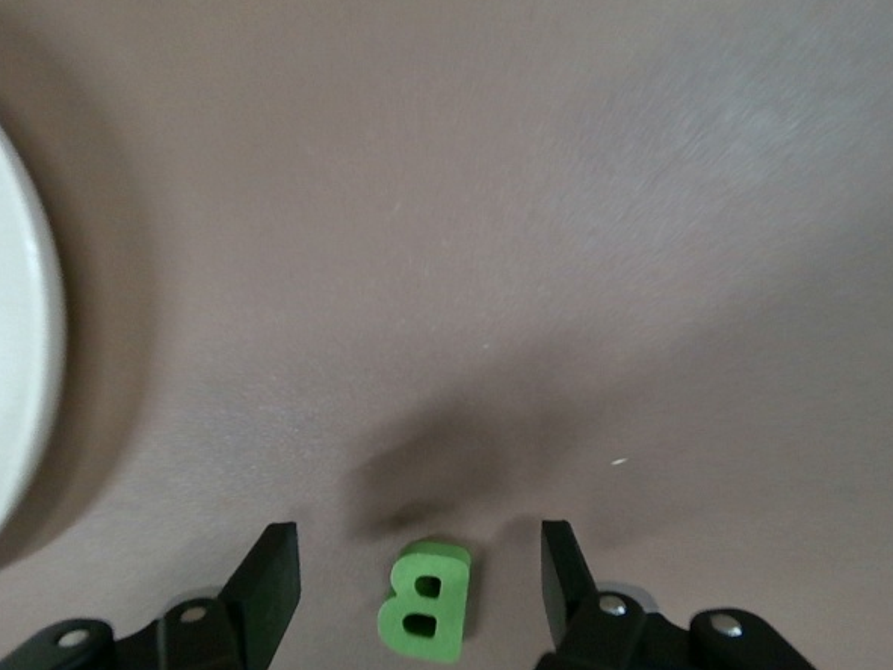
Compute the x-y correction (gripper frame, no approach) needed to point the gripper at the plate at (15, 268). Left 118 millimeters; up 77 millimeters.
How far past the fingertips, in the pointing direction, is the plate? 16 millimeters.
